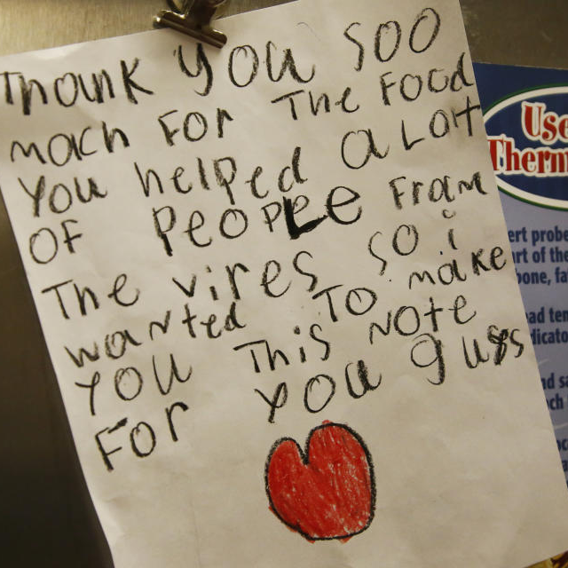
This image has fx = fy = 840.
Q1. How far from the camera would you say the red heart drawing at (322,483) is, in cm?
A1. 35cm

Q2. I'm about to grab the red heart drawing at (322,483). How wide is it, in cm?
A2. 5cm

